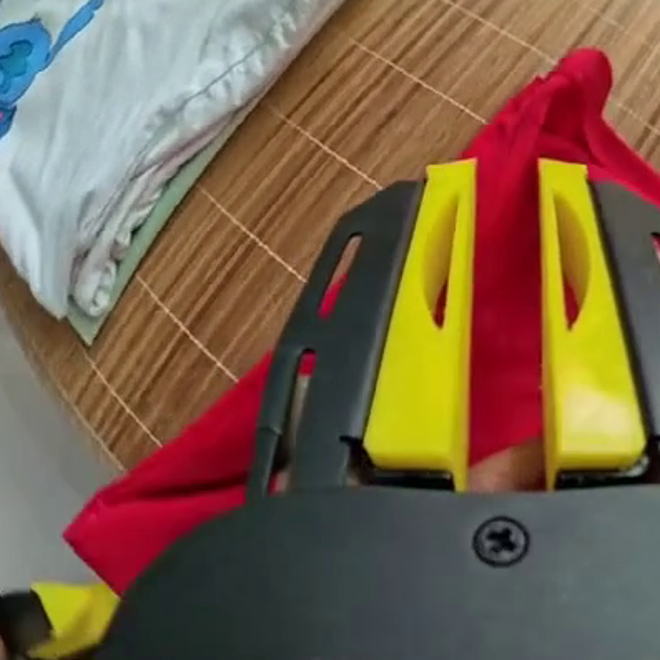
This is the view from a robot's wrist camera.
1. how far away is the spot at pixel (216, 371) from the camera in this shot
Give it in m. Roughly is fine.
The image puts the spot at pixel (216, 371) at a depth of 0.28m.
2. how far away is the spot at pixel (260, 192) from the camera in this shot
Give it in m. Roughly is fine.
The z-distance from the camera to the spot at pixel (260, 192) is 0.28m.
3. For this photo, is the spot at pixel (625, 341) or the spot at pixel (627, 137) closer to the camera?
Of the two, the spot at pixel (625, 341) and the spot at pixel (627, 137), the one nearest the camera is the spot at pixel (625, 341).
4. Measure how far the spot at pixel (200, 218) and the spot at pixel (260, 192) are from each other. Give it in m. Roughly is fine.
A straight line from the spot at pixel (200, 218) to the spot at pixel (260, 192) would be 0.04m long.
